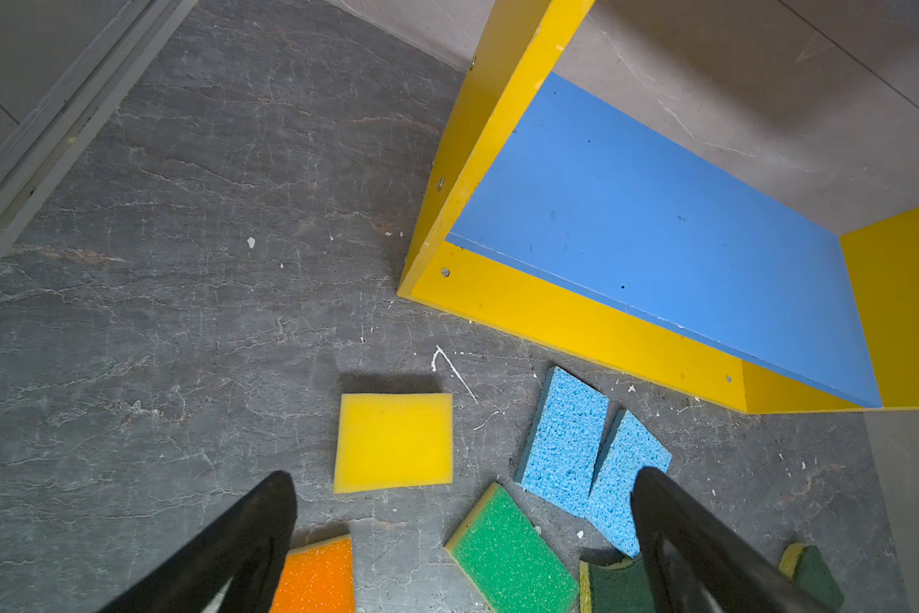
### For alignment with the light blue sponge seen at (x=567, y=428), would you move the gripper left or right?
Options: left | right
right

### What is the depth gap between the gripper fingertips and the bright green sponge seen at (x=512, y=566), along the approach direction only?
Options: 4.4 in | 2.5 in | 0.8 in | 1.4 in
4.4 in

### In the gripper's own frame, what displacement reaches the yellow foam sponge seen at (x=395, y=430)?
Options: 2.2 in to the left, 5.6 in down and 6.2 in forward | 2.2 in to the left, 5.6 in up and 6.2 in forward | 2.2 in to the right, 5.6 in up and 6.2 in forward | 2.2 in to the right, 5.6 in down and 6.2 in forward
2.2 in to the left, 5.6 in down and 6.2 in forward

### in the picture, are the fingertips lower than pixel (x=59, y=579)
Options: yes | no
no

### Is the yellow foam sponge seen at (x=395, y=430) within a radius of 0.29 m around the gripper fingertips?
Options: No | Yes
Yes

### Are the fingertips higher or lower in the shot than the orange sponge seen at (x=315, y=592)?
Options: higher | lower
higher

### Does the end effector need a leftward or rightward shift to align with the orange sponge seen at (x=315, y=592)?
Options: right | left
left

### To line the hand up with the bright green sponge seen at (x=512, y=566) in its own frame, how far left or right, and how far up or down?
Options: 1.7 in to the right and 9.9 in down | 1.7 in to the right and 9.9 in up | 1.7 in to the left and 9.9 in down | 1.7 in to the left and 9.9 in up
1.7 in to the right and 9.9 in down

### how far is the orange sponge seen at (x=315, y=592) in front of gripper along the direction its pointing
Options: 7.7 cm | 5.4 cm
7.7 cm

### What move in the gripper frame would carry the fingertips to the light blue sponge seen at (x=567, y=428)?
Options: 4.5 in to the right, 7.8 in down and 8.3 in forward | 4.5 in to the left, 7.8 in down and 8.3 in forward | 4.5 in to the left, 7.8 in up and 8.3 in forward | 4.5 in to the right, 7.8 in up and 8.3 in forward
4.5 in to the right, 7.8 in down and 8.3 in forward

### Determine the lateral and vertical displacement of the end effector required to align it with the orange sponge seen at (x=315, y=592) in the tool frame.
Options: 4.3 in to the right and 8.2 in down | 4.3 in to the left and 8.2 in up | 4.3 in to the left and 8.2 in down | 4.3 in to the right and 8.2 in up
4.3 in to the left and 8.2 in down

